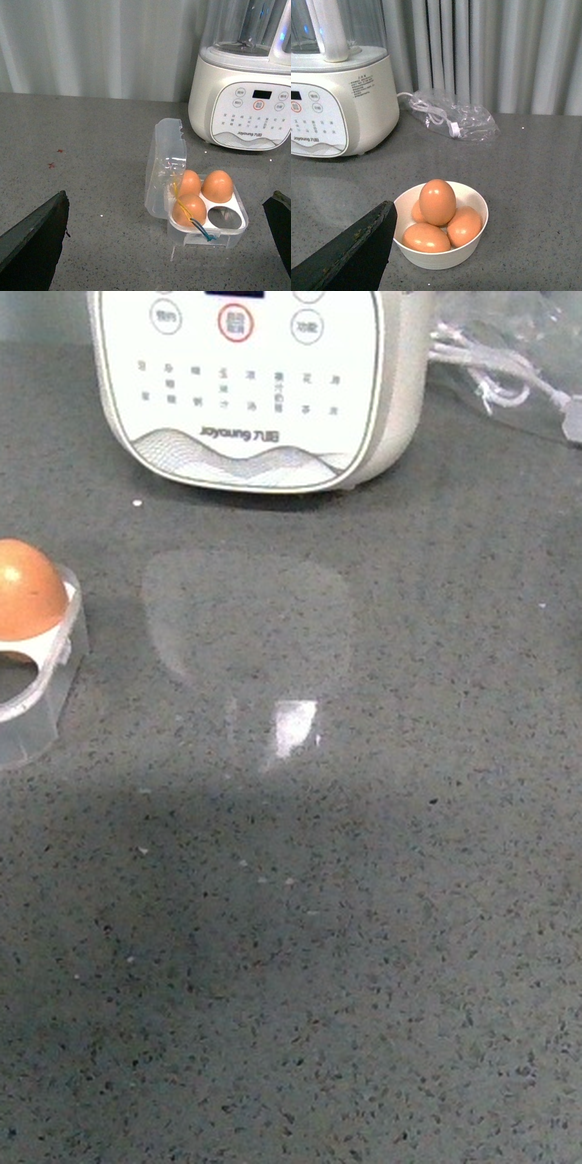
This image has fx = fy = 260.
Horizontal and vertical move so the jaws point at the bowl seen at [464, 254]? 0.9 in to the left, 6.7 in down
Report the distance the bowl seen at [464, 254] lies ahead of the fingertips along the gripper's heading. around 4.5 in
